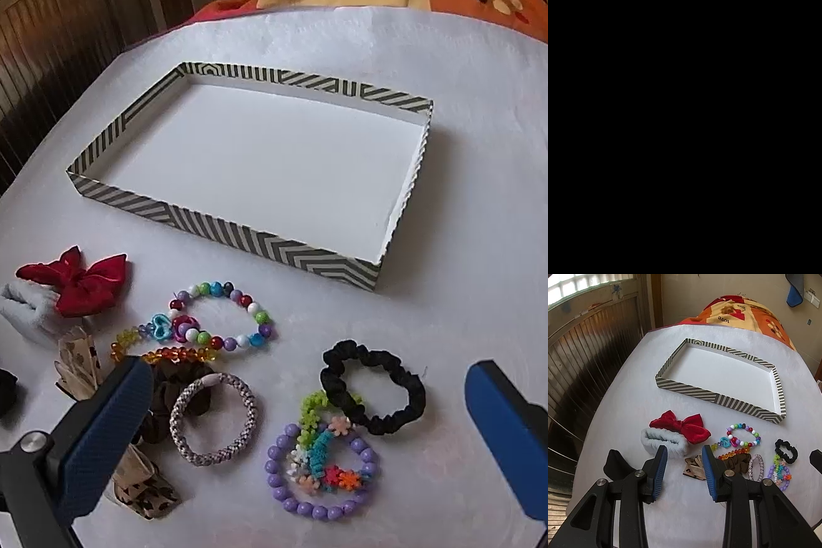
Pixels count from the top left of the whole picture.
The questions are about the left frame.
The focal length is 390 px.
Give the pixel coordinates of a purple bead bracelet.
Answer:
(322,468)

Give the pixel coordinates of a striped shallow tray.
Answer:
[222,218]

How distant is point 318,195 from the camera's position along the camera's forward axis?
0.33 metres

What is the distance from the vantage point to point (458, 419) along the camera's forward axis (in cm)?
21.9

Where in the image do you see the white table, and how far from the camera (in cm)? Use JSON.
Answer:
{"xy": [540, 262], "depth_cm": 27.1}

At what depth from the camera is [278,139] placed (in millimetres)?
384

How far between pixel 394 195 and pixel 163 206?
0.20m

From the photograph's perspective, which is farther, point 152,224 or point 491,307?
point 152,224

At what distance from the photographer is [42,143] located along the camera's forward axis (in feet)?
1.48

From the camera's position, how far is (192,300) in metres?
0.29

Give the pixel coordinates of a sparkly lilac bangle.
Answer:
[213,417]

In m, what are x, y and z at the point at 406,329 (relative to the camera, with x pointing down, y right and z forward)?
(0.041, 0.094, 0.259)

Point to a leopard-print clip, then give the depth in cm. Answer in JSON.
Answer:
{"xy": [141, 493], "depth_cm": 20.7}

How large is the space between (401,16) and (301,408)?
0.50m

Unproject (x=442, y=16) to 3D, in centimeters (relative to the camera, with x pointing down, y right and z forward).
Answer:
(-35.4, 22.5, 40.1)

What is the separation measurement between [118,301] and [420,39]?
46.8cm

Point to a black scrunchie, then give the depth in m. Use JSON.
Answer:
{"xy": [375, 390], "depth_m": 0.239}

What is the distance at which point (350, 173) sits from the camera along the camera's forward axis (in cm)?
34.6

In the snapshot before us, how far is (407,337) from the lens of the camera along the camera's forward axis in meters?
0.26

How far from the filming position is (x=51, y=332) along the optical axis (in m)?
0.25

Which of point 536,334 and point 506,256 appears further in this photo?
point 506,256

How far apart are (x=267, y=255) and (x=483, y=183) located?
0.22 m
